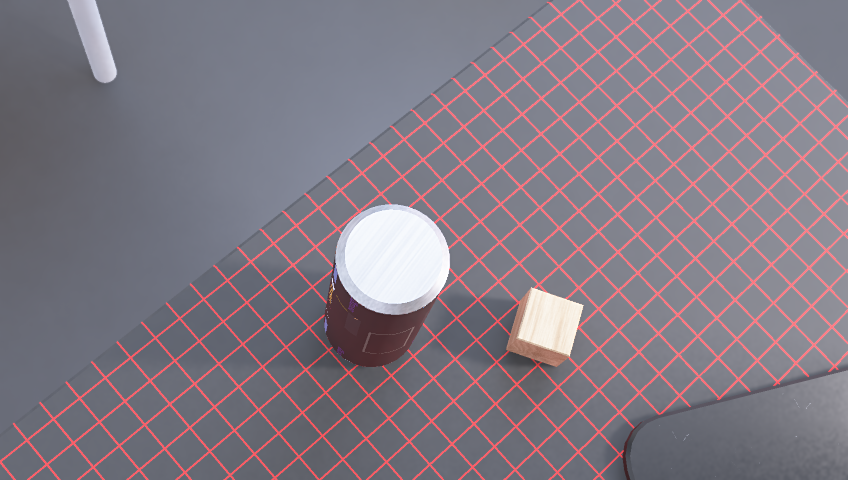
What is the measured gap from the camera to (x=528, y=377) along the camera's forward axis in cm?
63.7

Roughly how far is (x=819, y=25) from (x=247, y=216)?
2.738ft

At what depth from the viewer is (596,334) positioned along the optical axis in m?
0.650

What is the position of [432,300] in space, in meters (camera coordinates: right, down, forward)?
(0.004, 0.028, 0.510)

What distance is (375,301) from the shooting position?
501 millimetres

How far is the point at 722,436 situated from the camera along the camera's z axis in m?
0.631

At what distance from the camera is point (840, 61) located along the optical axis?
1534 mm

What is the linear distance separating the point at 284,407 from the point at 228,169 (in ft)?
2.618

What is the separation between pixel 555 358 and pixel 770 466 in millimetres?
137

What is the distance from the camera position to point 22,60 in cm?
138.3

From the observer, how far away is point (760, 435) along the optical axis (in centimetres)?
63.4

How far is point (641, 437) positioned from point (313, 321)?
19.6 centimetres

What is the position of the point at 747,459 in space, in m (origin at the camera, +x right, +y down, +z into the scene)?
(0.183, 0.124, 0.629)

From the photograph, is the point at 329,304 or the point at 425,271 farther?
the point at 329,304

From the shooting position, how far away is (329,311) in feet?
1.900

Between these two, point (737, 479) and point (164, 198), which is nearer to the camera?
point (737, 479)

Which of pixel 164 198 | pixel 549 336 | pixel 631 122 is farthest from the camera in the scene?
pixel 164 198
